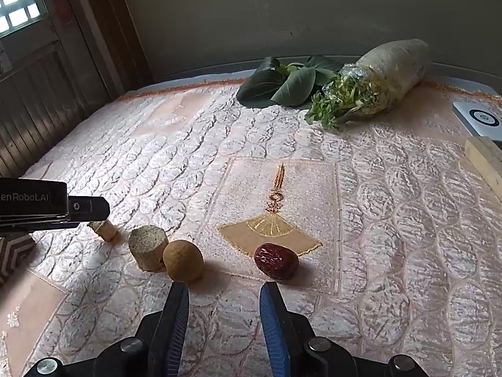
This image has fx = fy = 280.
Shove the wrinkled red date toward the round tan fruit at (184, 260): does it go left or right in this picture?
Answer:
Left.
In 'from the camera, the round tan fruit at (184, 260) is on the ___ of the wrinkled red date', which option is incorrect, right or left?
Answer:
Right.
